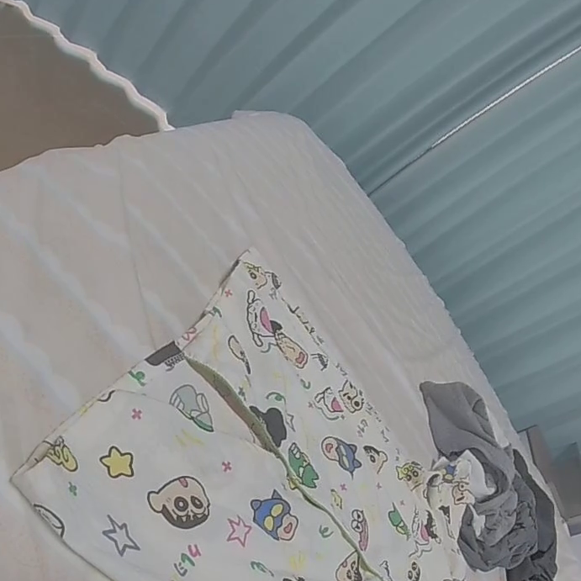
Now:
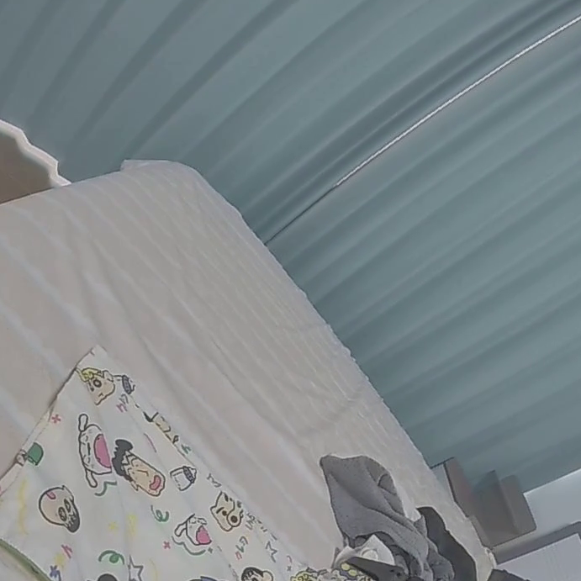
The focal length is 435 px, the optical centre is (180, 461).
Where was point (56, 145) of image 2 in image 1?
[165, 96]
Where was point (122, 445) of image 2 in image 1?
[274, 324]
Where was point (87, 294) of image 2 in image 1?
[236, 210]
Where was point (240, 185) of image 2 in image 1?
[340, 141]
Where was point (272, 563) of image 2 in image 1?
[385, 447]
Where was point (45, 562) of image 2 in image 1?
[235, 384]
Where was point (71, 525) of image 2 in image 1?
[247, 367]
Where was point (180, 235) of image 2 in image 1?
[299, 176]
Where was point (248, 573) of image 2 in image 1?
[368, 449]
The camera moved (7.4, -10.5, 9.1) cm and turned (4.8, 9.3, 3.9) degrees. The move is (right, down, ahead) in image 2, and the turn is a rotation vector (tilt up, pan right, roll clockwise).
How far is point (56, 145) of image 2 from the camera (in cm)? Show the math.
In image 1: (165, 96)
Lens distortion: too large to triangulate
Depth by eye ≈ 133.1 cm
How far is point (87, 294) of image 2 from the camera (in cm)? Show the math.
In image 1: (236, 210)
Lens distortion: too large to triangulate
Depth by eye ≈ 48.7 cm
